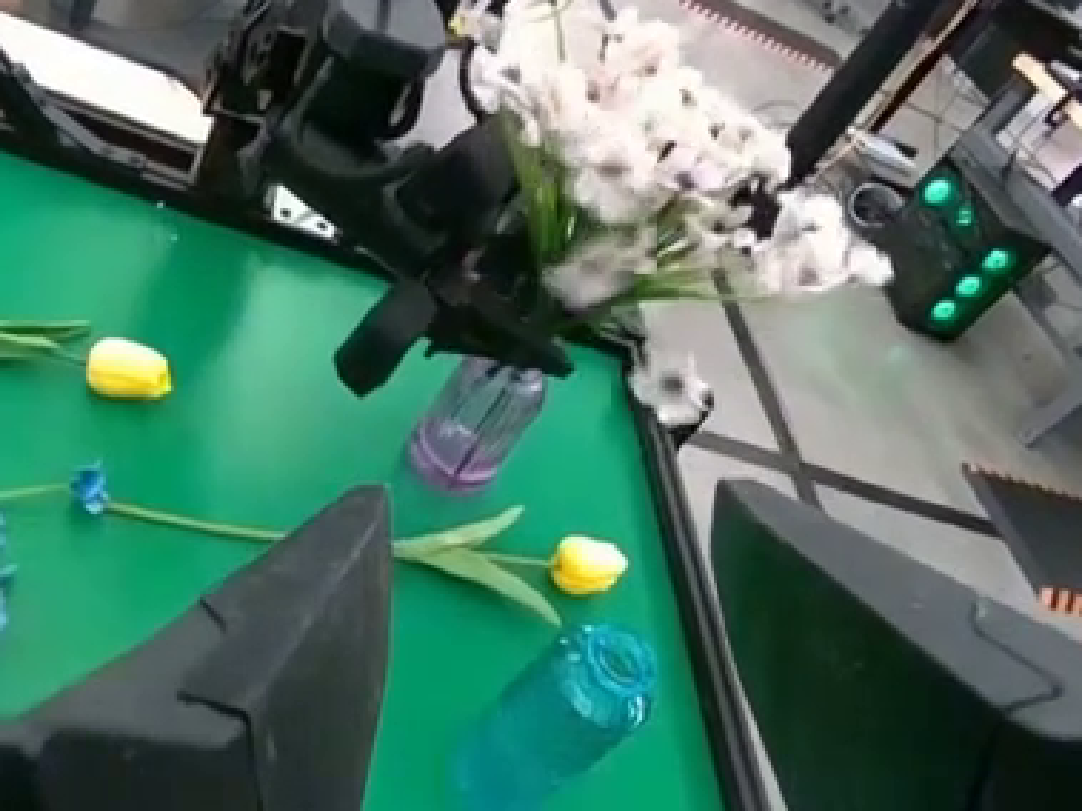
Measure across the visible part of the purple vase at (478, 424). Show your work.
Real span ≈ 6.1 cm
Edges: (434, 394), (512, 447)
Apparent span = √((512 − 434)² + (447 − 394)²) = 94 px
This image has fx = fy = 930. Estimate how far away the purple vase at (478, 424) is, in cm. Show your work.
Distance from the camera = focal length × real span / apparent span = 930 × 6.1 / 94 = 60.4 cm
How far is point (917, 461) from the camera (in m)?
2.698
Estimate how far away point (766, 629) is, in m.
0.088
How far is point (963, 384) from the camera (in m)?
3.202
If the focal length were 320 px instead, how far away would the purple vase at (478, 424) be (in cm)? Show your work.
Distance from the camera = focal length × real span / apparent span = 320 × 6.1 / 94 = 20.8 cm
